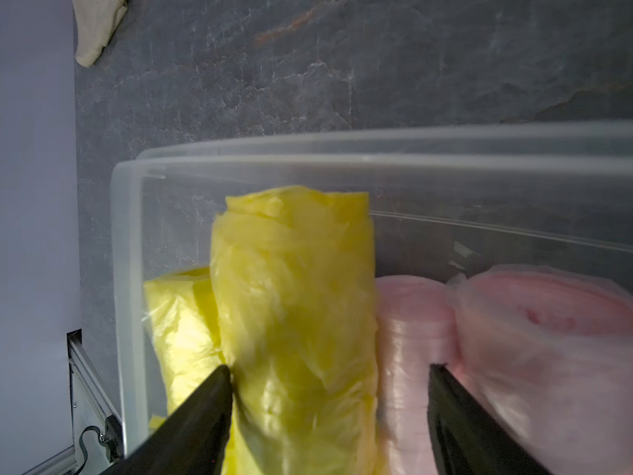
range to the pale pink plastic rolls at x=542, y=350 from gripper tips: 6.6 cm
